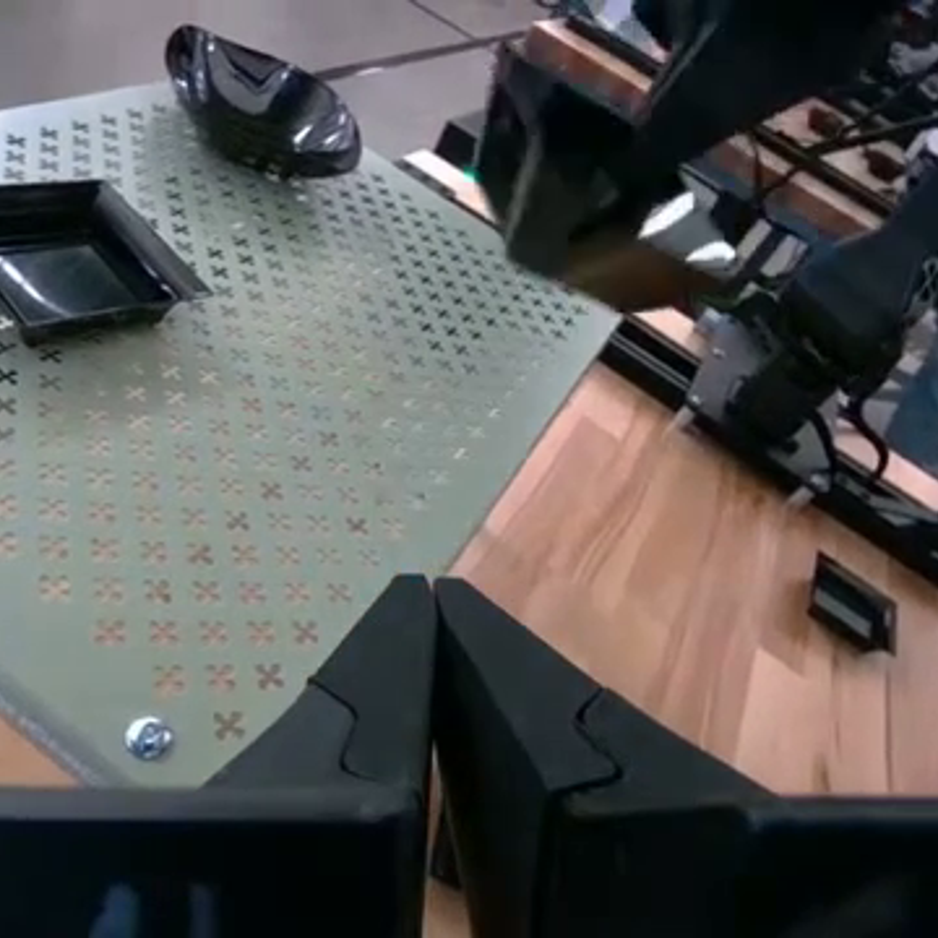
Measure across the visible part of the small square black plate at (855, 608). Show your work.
True span ≈ 6.1 cm
Edge pixels: (813, 582), (895, 636)
Span in pixels = √((895 − 813)² + (636 − 582)²) = 98 px
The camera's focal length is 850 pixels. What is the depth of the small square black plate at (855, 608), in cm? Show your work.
Distance = focal length × true span / span in pixels = 850 × 6.1 / 98 = 52.9 cm
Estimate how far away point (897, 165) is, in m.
1.580
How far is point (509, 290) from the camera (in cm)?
35.7
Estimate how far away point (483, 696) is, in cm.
7.7
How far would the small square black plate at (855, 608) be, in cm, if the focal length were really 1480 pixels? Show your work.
Distance = focal length × true span / span in pixels = 1480 × 6.1 / 98 = 92.1 cm
